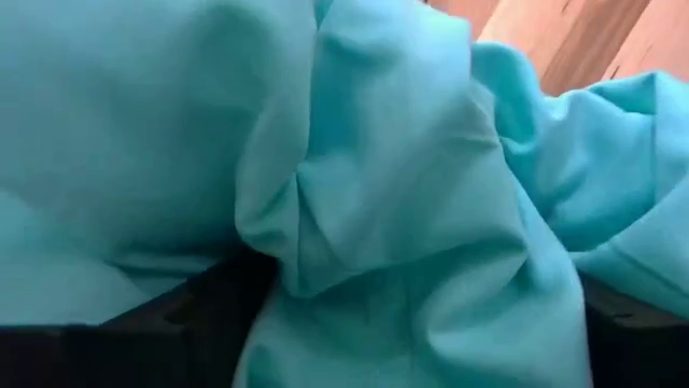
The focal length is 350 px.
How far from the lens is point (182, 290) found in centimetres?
7.0

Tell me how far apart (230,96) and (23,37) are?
4.4cm

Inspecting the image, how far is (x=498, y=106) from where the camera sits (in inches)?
3.43

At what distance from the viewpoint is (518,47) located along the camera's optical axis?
120 mm

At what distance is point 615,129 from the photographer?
8.1 cm

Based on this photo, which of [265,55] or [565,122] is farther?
[565,122]

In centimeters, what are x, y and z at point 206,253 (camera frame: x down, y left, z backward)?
(1.4, 3.5, -8.6)

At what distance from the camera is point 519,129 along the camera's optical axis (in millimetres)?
86

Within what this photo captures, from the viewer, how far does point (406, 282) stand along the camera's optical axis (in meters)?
0.074

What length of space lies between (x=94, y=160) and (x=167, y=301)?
0.034m

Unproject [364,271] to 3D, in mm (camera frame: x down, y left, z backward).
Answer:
(15, -4, -72)

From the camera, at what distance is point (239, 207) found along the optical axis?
0.231 feet

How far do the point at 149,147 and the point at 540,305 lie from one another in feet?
0.274

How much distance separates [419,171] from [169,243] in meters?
0.060

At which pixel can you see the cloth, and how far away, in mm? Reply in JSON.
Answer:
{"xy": [322, 237], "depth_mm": 71}

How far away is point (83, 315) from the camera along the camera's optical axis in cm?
7.7

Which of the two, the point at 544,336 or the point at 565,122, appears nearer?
the point at 544,336
